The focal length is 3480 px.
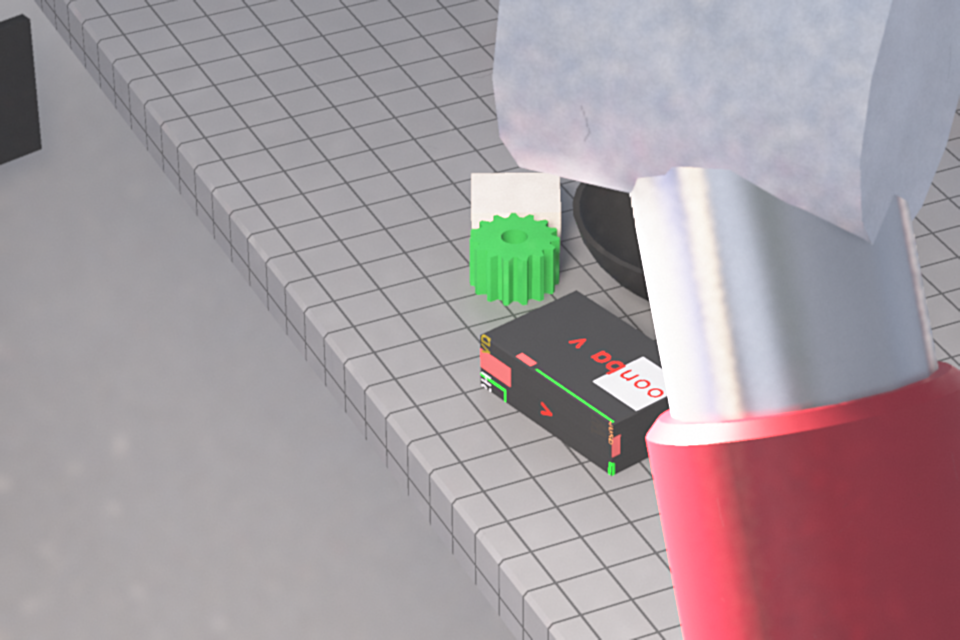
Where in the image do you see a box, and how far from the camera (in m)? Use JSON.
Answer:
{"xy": [579, 378], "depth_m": 1.452}

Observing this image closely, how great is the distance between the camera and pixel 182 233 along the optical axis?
3.235 metres

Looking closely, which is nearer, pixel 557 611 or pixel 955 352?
pixel 557 611

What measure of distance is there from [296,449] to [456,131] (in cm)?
130.0

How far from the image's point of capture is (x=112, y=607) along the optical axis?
2774mm

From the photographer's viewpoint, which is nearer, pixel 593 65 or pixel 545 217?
pixel 593 65

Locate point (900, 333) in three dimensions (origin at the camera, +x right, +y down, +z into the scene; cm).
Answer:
(7.9, 0.3, 65.7)

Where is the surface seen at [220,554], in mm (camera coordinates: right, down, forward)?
(-211, 191, 2830)

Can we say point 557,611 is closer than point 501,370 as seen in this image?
Yes

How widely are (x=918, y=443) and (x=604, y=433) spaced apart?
0.784 m

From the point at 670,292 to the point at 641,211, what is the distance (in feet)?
0.056

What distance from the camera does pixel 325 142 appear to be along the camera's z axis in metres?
1.666

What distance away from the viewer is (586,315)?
4.894ft

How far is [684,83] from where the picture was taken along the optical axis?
0.641 meters

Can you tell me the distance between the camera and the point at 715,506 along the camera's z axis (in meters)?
0.655

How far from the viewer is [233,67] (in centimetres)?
172.7

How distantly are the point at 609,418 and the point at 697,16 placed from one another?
0.797 meters

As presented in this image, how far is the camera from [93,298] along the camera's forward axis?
10.317ft
